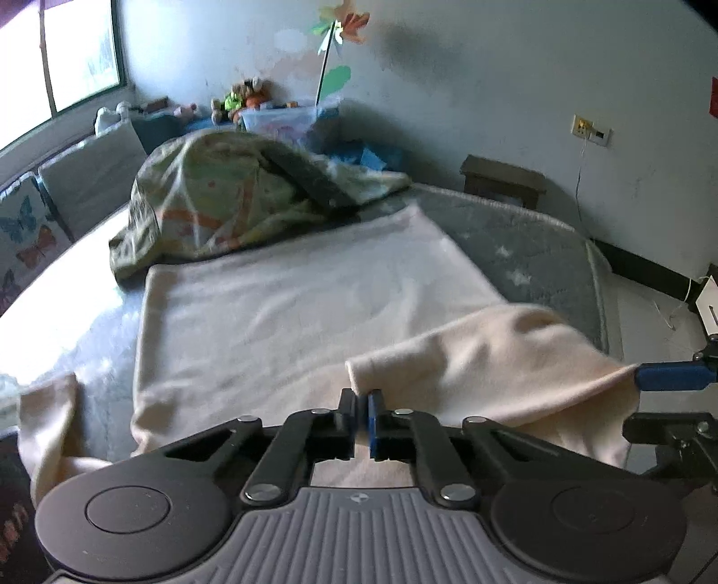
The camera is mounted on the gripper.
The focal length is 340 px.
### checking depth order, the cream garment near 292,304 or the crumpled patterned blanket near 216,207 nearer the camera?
the cream garment

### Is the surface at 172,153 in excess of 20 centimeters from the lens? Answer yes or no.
yes

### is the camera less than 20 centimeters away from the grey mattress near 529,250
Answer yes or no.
no

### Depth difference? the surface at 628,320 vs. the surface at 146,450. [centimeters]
about 97.8 centimeters

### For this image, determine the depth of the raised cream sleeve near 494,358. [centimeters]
about 18.9 centimeters

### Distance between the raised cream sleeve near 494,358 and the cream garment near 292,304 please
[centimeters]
about 15.1 centimeters

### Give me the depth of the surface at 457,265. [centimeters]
about 27.6 centimeters

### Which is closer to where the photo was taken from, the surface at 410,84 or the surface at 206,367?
the surface at 206,367

